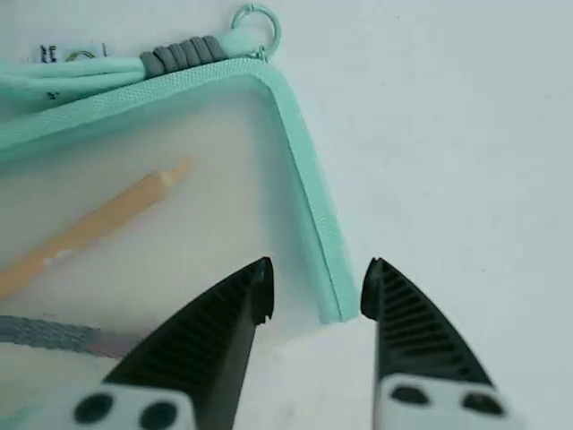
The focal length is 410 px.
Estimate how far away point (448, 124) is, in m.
0.206
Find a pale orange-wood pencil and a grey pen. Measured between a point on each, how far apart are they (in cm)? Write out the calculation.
Pale orange-wood pencil: at (98, 224), depth ≈ 19.0 cm
Grey pen: at (45, 331), depth ≈ 19.3 cm
Offset in the image plane ≈ 5.7 cm
Depth offset = 19.3 - 19.0 = 0.3 cm
Total distance = √(offset in the image plane² + depth offset²) = √(5.7² + 0.3²) = 5.7 cm
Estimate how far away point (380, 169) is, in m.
0.204
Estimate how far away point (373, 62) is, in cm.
19.8
